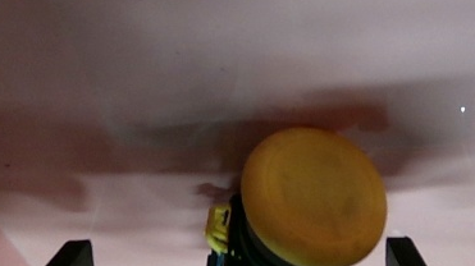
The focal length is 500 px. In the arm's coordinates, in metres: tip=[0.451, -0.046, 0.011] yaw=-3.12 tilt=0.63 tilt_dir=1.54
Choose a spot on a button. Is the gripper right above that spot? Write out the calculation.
Button: at (296, 223)
Where the gripper would land: (240, 246)
Gap right in the picture ≈ 0.017 m
Gap up in the picture ≈ 0.046 m
Picture right, in the arm's axes = (cos(yaw), sin(yaw)) = (cos(-3.12), sin(-3.12)) = (-1.000, -0.022)
Picture up, in the arm's axes = (-sin(yaw), cos(yaw)) = (0.022, -1.000)
Move = gap right × picture right + gap up × picture up = 0.017 × (-1.000, -0.022) + 0.046 × (0.022, -1.000) = (-0.016, -0.046) m
Target = tip + move = (0.451, -0.046) + (-0.016, -0.046) = (0.435, -0.092) m
Length of the move = √((-0.016)² + (-0.046)²) = 0.049 m
Lined up (within 0.02 m)? 0.049 ≥ 0.02, so no
